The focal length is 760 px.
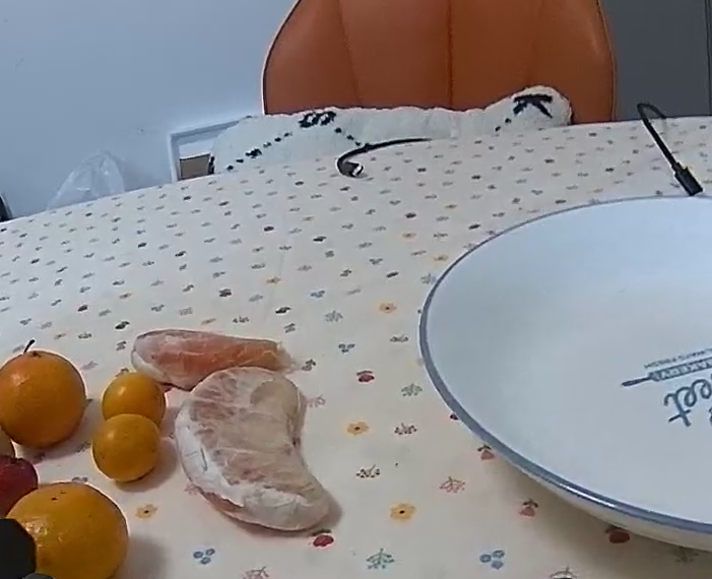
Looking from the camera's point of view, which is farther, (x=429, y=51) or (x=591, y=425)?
(x=429, y=51)

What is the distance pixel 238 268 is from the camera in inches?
16.56

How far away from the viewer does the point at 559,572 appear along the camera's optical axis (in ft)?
0.63

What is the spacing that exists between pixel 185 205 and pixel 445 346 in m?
0.35

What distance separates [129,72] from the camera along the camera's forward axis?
1747 mm

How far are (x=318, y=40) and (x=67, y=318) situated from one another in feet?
2.28

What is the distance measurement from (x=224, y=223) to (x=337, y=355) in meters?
0.20

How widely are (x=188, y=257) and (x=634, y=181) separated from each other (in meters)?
0.28

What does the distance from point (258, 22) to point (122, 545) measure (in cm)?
165.3

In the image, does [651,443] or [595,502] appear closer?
[595,502]

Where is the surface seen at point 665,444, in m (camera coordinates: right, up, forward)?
(0.100, -0.047, 0.226)

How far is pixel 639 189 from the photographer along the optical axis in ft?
1.41

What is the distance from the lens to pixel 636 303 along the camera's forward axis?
29.7 centimetres

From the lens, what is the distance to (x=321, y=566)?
0.691 feet

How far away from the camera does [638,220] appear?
31.5 centimetres

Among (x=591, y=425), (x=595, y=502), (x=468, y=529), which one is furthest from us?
(x=591, y=425)

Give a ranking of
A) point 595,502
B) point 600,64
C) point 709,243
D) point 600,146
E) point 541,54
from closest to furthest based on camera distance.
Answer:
1. point 595,502
2. point 709,243
3. point 600,146
4. point 600,64
5. point 541,54

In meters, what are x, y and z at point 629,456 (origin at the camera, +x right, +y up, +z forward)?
(0.087, -0.050, 0.224)

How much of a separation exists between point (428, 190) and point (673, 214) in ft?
0.65

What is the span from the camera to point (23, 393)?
27.6cm

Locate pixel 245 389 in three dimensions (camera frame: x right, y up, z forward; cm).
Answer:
(-4.1, -3.7, 27.6)

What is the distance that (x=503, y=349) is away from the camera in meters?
0.27

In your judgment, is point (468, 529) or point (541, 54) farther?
point (541, 54)
